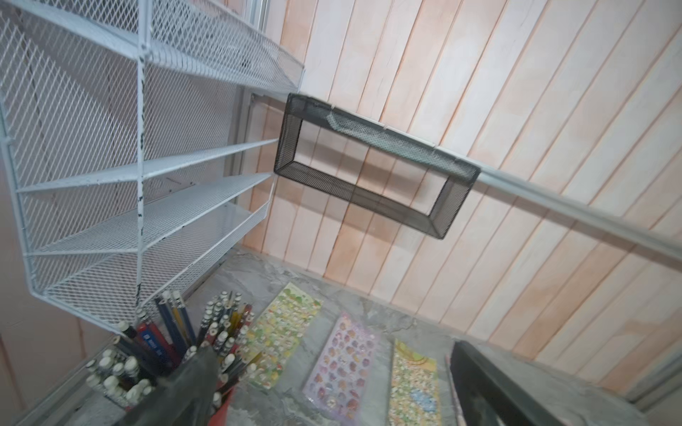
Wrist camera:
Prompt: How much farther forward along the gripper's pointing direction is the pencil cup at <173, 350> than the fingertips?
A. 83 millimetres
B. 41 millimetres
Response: A.

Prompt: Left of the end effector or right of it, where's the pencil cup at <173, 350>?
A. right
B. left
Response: B.

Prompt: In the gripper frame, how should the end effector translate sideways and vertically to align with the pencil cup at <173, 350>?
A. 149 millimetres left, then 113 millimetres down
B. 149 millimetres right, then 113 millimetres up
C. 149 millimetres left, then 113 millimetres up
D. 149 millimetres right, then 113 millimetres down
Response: A.

